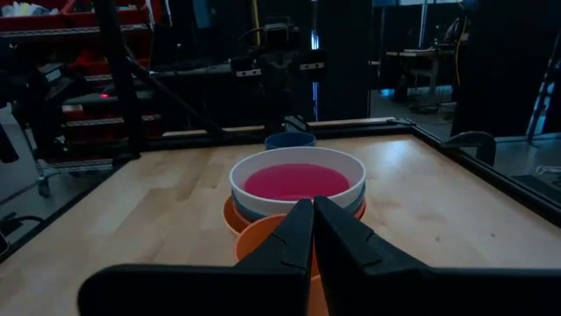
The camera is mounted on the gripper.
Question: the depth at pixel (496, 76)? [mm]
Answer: about 2931 millimeters

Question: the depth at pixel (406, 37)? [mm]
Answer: about 4628 millimeters

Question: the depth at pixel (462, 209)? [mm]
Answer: about 412 millimeters

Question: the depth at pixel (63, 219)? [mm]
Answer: about 455 millimeters

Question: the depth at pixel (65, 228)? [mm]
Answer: about 430 millimeters

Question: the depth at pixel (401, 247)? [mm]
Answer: about 344 millimeters

